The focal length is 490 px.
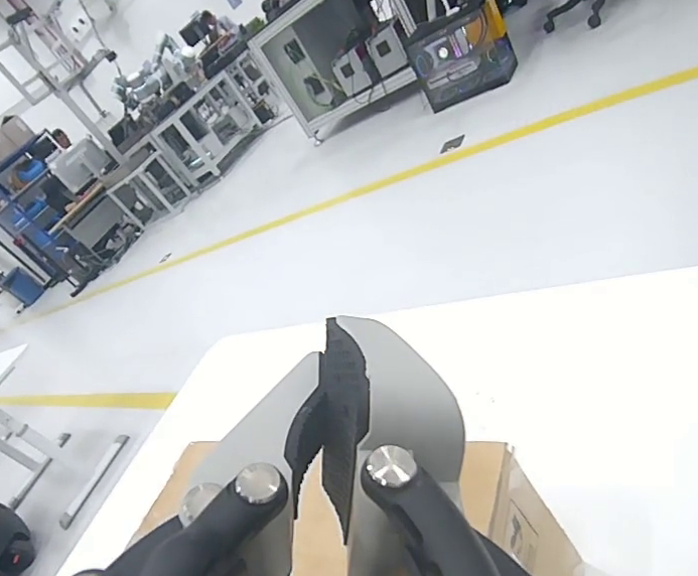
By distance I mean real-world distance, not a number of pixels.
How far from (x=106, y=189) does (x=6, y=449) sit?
155.24 inches

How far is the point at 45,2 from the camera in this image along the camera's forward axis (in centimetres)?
659.1

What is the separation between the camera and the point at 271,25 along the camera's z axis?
3.591 meters

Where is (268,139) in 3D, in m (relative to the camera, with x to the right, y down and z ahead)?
(-0.905, -1.546, 5.354)

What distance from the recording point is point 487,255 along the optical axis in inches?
68.94

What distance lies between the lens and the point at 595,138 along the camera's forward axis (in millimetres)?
1923

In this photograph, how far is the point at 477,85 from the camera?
2.879 m

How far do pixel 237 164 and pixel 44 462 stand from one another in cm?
366.4

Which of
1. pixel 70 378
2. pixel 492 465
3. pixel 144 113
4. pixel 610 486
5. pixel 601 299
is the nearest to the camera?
pixel 492 465

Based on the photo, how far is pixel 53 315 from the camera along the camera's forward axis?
5.247 meters

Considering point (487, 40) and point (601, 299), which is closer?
point (601, 299)

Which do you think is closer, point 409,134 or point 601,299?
point 601,299

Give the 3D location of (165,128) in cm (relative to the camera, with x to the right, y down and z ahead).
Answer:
(-193.1, -162.2, 514.8)

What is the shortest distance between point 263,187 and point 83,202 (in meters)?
2.756

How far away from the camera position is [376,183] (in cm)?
279.1

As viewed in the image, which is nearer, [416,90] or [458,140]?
[458,140]

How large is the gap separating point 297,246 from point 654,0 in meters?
2.200

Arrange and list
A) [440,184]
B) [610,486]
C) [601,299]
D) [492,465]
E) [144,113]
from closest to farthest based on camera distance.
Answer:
[492,465], [610,486], [601,299], [440,184], [144,113]

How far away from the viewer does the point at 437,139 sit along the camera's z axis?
2.758 m

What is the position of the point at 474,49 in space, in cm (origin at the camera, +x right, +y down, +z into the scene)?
(66.4, -128.1, 281.2)

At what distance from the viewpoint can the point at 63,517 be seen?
6.264ft

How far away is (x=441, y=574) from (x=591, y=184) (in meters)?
1.887

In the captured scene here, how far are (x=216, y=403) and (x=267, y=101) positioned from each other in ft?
19.051
